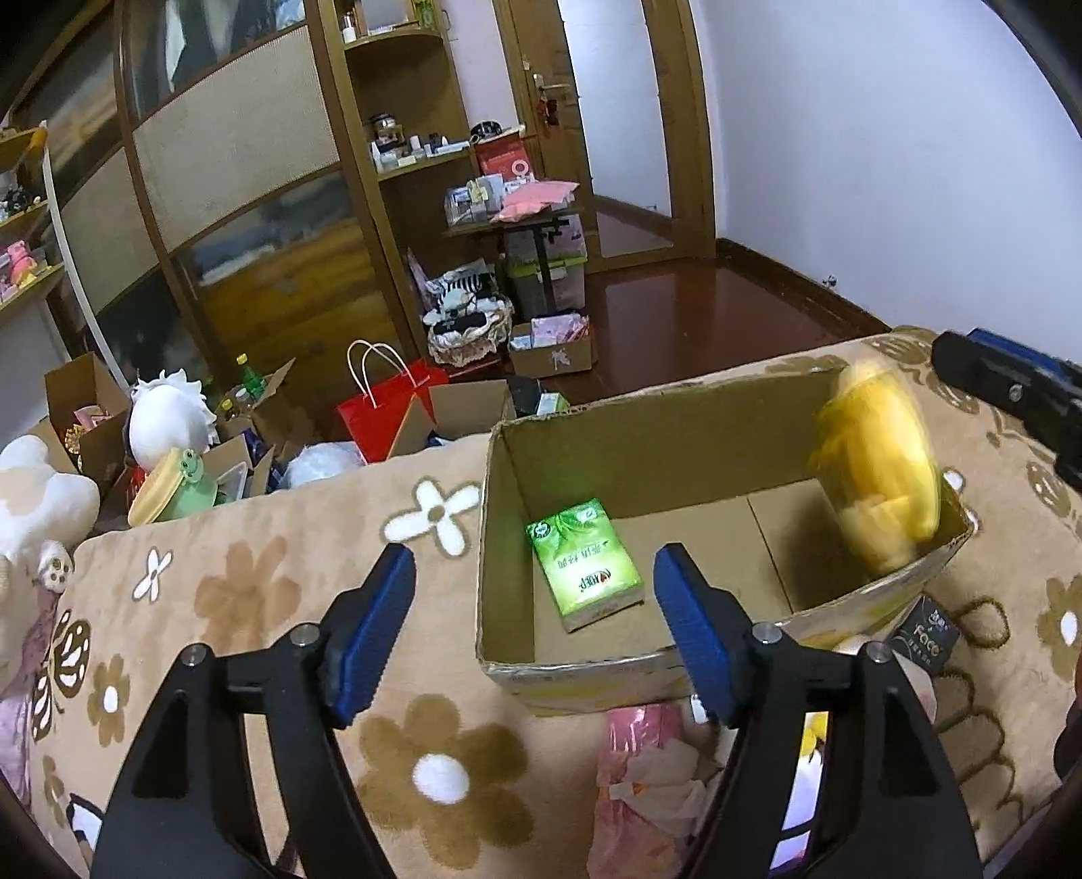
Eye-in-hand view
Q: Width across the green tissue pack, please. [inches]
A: 2.0 inches
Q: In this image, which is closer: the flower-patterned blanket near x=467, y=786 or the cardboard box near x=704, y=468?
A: the flower-patterned blanket
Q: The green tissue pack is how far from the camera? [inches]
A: 9.4 inches
